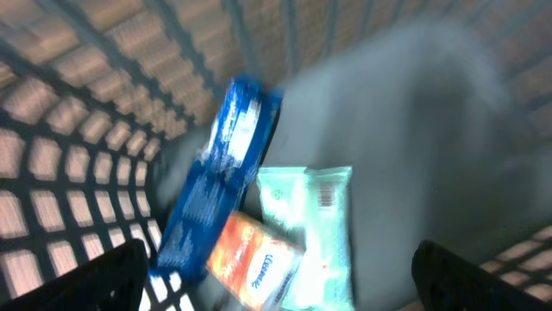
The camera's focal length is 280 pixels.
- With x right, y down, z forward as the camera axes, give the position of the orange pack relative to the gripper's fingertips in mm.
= (-18, 47, 119)
